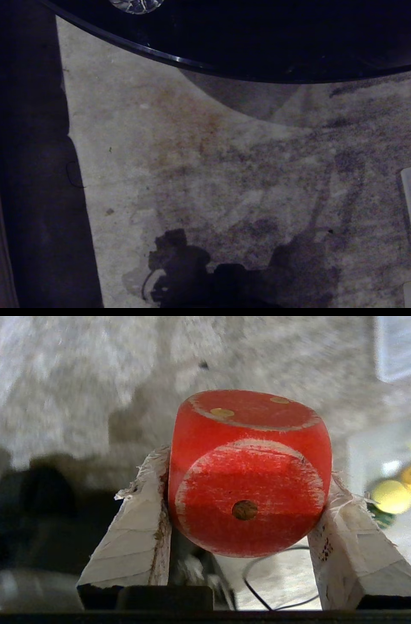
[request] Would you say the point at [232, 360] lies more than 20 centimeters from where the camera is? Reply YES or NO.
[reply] YES
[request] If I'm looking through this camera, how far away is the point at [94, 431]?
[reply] 46.5 centimeters
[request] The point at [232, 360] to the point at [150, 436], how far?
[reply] 18.4 centimeters
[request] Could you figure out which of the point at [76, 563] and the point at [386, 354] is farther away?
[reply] the point at [386, 354]
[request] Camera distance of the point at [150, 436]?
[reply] 47.4 centimeters
